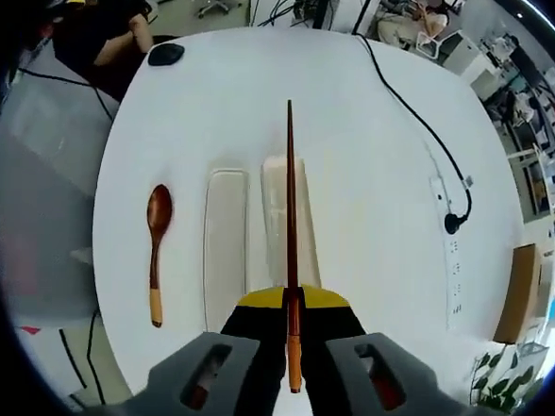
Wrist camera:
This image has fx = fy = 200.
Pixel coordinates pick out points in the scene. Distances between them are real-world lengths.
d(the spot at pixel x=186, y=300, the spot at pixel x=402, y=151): 39.0 centimetres
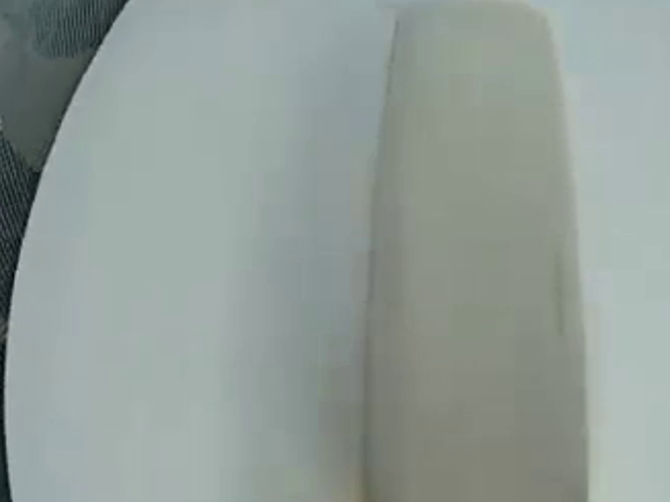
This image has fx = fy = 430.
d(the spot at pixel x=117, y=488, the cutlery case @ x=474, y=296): 14.7 centimetres
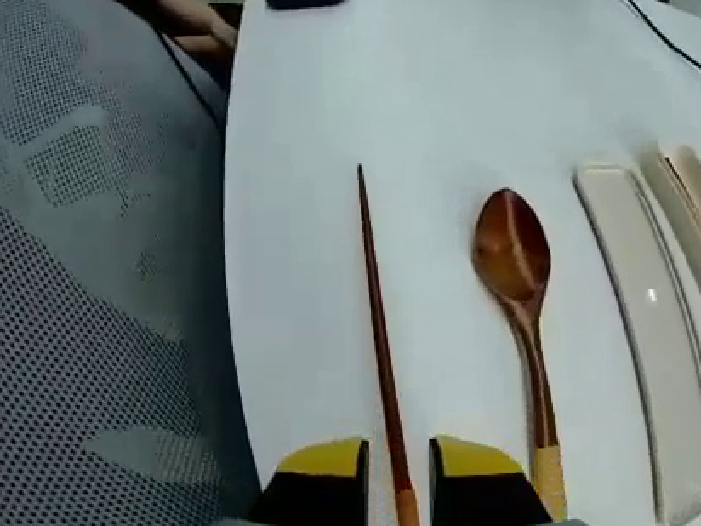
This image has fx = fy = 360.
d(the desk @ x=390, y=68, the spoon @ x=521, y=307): 20.5 centimetres
